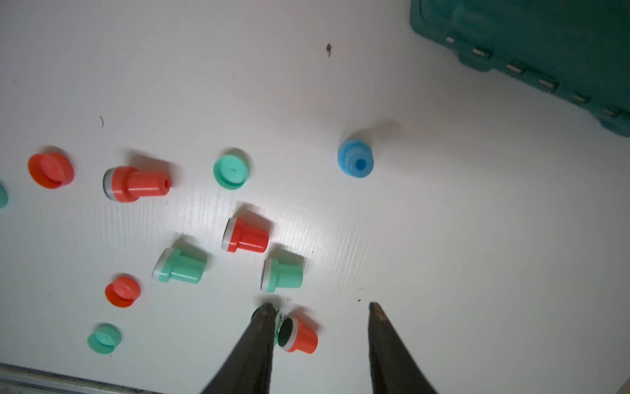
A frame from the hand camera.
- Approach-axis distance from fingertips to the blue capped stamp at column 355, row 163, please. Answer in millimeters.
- I'd say 78mm.
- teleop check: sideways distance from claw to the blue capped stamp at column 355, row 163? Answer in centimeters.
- 2.2cm to the right, more or less.
